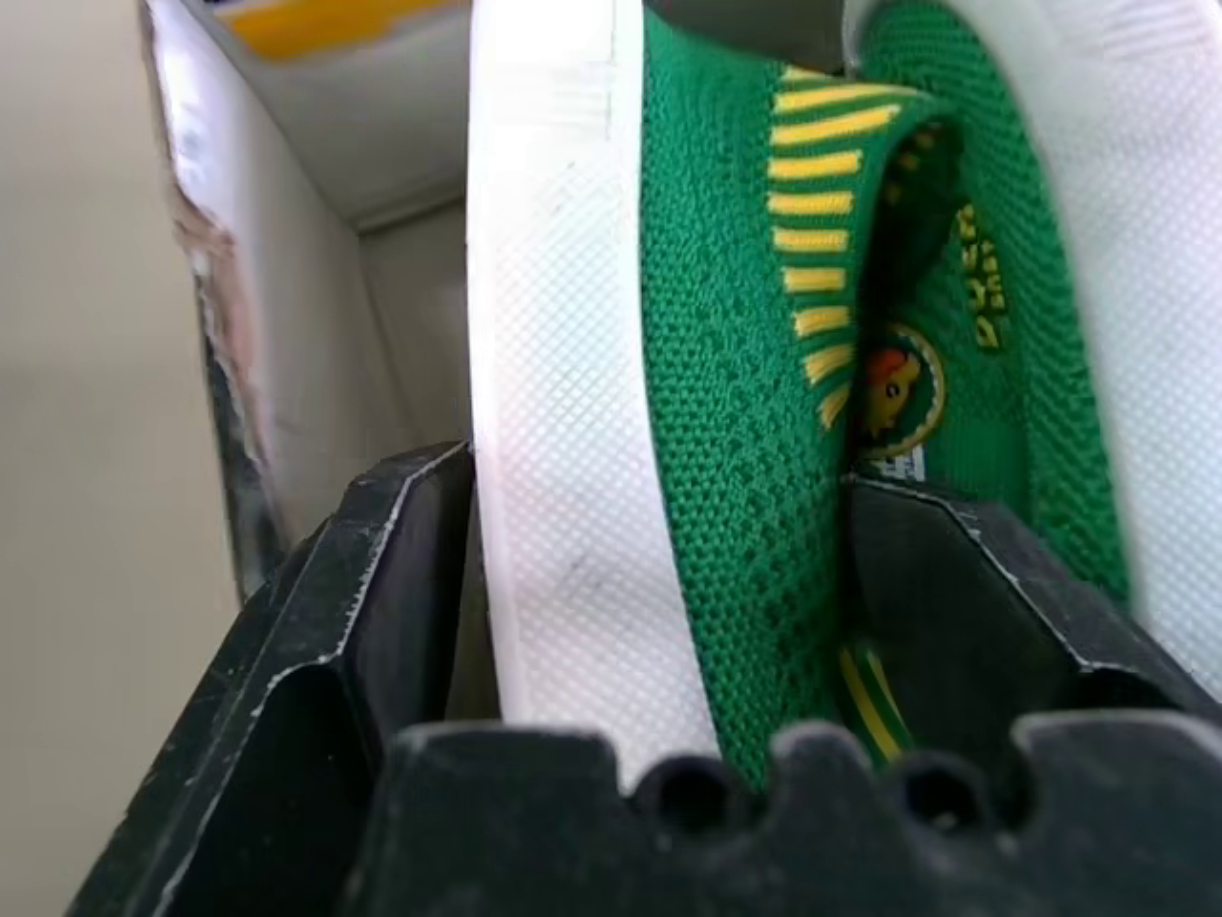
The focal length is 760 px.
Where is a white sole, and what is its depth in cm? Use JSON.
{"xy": [592, 639], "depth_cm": 7.9}
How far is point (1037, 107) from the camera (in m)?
0.09
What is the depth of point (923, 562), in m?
0.08
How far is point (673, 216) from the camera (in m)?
0.10
